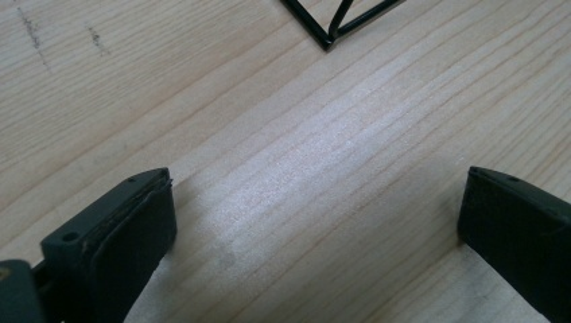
The estimated depth of pixel (34, 248) from the camera is 10cm.
As the crow flies, pixel (239, 49) to pixel (34, 248) is 10cm.
From where the picture was taken, pixel (548, 30) is about 12cm away.
The estimated depth of pixel (216, 35) from the camera is 12cm.
Seen from the camera, pixel (230, 58) lies at a depth of 12cm.
